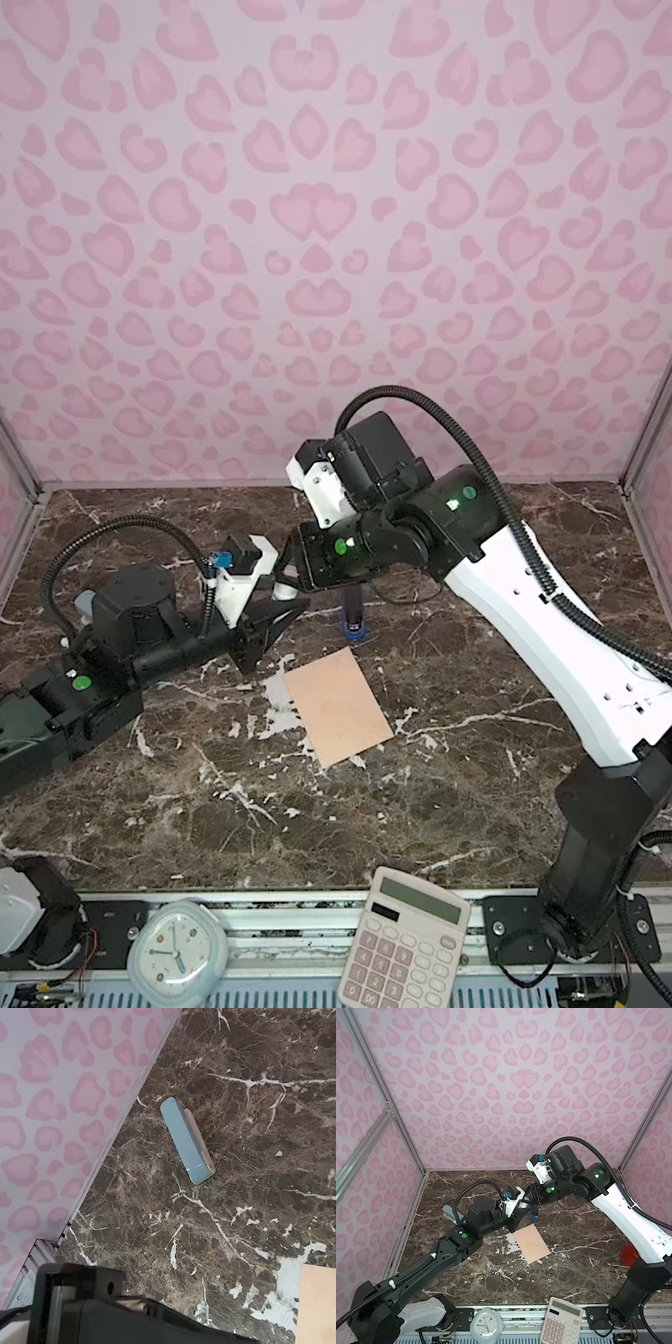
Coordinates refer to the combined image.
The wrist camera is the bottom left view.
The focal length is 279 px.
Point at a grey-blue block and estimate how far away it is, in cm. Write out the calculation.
Position in the image: (187, 1145)
Edges: (170, 1097), (204, 1180)
Apparent size = sqrt((204 - 170)**2 + (1180 - 1097)**2) = 90 px
True size ~ 15.2 cm
Distance from the camera = focal length * true size / apparent size = 279 * 15.2 / 90 = 47.1 cm
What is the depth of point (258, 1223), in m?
0.437
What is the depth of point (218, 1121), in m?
0.515
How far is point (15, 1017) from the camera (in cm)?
48.9
